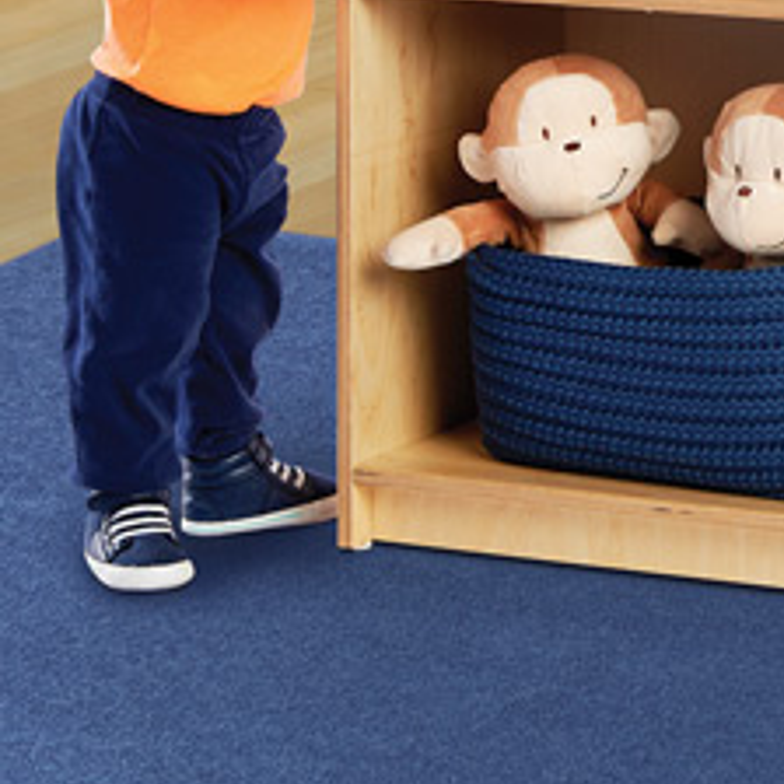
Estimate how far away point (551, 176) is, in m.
4.220
